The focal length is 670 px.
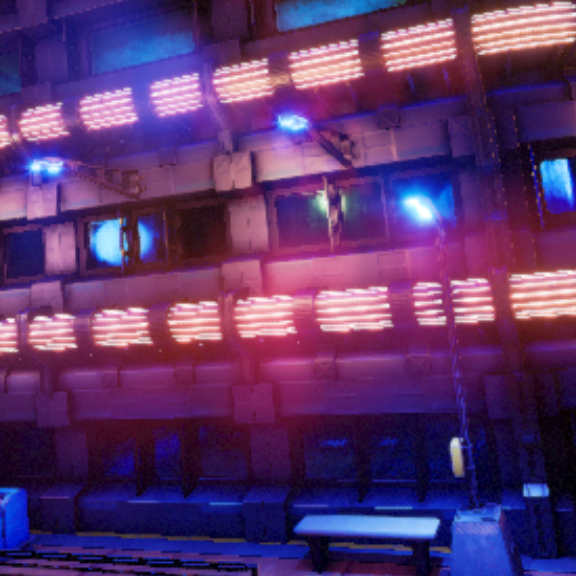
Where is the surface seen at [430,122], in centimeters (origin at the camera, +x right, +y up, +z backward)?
(275, 321, -1241)

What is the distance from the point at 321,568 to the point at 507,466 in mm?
3774

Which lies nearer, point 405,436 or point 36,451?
point 405,436

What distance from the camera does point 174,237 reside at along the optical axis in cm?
1525

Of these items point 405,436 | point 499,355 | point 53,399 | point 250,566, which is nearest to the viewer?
point 250,566

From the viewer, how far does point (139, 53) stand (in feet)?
50.9

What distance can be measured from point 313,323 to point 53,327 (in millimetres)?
5984

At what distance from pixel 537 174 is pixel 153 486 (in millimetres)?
10545

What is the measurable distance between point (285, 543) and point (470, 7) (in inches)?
424

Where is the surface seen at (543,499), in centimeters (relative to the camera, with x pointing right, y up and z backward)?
(433, -342, -1208)

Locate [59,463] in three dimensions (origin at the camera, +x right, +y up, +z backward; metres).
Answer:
(-5.25, -3.85, -16.81)

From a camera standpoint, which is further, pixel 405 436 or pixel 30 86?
pixel 30 86

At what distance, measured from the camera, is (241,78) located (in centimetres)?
1289

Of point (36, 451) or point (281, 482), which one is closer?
point (281, 482)

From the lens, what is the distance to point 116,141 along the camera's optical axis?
14.9m

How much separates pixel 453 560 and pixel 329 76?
8.47 meters

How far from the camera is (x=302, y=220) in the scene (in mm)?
14333

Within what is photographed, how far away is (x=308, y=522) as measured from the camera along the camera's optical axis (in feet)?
42.7

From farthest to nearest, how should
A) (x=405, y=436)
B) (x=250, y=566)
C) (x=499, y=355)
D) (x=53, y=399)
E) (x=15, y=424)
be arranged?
(x=15, y=424) → (x=53, y=399) → (x=405, y=436) → (x=499, y=355) → (x=250, y=566)

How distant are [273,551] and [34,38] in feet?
42.3

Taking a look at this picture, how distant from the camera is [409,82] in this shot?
39.8ft

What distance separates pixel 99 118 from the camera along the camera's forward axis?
14.3 metres

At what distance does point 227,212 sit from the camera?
14.8 m
